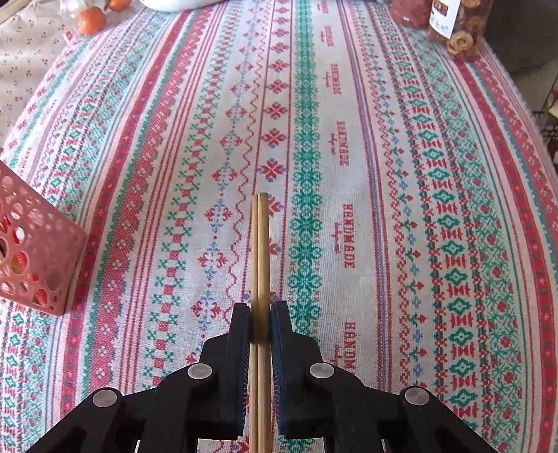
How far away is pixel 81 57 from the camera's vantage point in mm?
306

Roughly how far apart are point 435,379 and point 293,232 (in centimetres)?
12.1

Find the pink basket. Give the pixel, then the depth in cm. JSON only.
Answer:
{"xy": [8, 239], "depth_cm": 12.2}

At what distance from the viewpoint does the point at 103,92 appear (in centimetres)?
26.1

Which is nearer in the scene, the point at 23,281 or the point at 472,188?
the point at 23,281

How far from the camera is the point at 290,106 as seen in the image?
0.745ft

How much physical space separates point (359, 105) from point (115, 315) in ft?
0.765

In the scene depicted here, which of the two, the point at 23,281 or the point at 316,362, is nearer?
the point at 316,362

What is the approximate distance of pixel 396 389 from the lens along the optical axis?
0.454ft

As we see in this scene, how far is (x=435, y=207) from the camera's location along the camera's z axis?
0.593 feet

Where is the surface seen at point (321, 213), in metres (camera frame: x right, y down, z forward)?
(0.026, -0.008, 0.188)

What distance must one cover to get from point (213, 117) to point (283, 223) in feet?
0.362

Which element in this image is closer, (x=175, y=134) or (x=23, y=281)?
(x=23, y=281)

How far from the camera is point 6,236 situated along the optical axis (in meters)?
0.121

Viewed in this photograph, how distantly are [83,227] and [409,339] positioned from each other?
235 millimetres

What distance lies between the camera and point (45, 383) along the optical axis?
0.148 metres

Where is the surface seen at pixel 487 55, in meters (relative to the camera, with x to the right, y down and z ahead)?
(0.243, -0.195, 0.248)

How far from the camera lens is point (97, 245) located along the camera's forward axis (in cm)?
19.1
